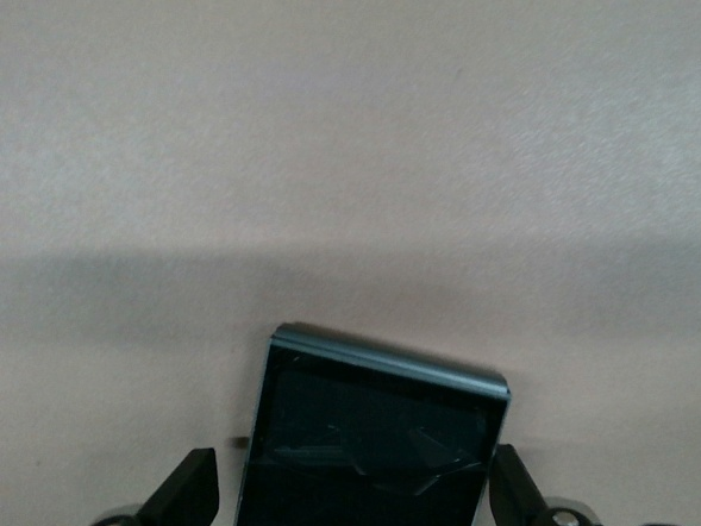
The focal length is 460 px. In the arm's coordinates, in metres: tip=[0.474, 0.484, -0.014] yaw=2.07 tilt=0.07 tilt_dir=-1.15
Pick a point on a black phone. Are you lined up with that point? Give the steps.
Black phone: at (370, 477)
Spot straight below the gripper: (353, 455)
Error right in the image: about 0.009 m
Error up in the image: about 0.006 m, after correcting for the viewing angle (in raw pixels, the point is below the landing spot)
Image right, in the arm's axes = (cos(yaw), sin(yaw)) = (cos(2.07), sin(2.07)) = (-0.479, 0.878)
Image up, in the arm's axes = (-sin(yaw), cos(yaw)) = (-0.878, -0.479)
Move = error right * image right + error up * image up = 0.009 * (-0.479, 0.878) + 0.006 * (-0.878, -0.479) = (-0.010, 0.005) m
Goal = tip + move = (0.474, 0.484) + (-0.010, 0.005) = (0.464, 0.489) m
Length of the move = sqrt((-0.010)^2 + 0.005^2) = 0.011 m
Lined up (within 0.02 m)? 0.011 < 0.02, so yes
